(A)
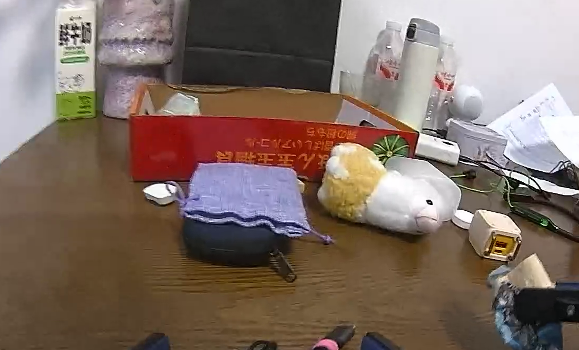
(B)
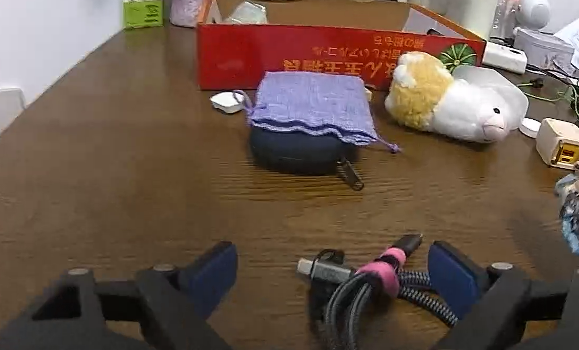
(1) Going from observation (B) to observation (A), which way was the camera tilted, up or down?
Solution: Up.
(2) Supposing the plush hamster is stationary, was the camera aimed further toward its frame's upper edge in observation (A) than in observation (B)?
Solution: Yes.
